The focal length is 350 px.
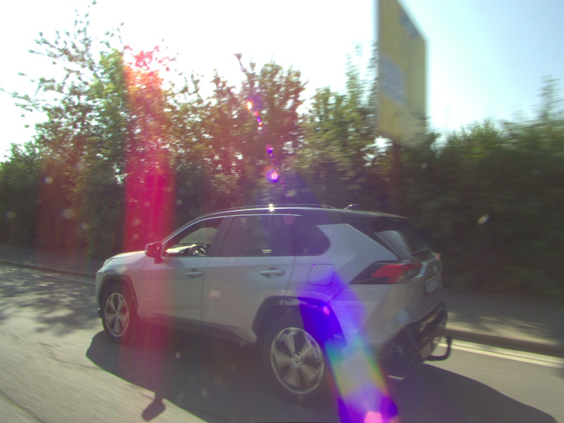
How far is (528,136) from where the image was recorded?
22.4ft

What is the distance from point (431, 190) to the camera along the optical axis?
24.6 feet

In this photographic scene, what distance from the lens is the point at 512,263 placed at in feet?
21.1

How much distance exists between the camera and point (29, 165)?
17272 mm

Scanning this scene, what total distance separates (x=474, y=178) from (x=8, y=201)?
22.8 metres

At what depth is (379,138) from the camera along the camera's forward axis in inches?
264

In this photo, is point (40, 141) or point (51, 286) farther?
point (40, 141)

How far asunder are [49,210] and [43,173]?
1.79 metres

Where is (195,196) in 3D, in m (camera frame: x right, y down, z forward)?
(-2.87, -0.46, 11.65)

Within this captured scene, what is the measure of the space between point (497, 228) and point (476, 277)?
3.25 feet

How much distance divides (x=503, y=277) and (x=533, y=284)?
0.48 m

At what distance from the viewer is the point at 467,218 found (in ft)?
22.8

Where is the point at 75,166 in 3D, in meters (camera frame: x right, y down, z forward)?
(-9.06, -1.90, 15.61)

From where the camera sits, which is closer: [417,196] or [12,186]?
[417,196]

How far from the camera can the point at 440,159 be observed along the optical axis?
27.2ft

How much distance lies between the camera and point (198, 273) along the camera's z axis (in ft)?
11.8

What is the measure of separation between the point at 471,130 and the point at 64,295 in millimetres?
9642

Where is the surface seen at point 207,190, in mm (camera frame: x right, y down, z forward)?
(-2414, -641, 11332)

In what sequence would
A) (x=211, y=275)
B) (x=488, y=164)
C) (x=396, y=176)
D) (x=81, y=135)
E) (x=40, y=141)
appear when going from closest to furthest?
(x=211, y=275), (x=488, y=164), (x=396, y=176), (x=81, y=135), (x=40, y=141)

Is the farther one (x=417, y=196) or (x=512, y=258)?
(x=417, y=196)

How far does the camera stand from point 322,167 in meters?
9.20

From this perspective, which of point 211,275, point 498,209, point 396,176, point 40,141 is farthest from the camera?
point 40,141

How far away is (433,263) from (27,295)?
8.30 metres
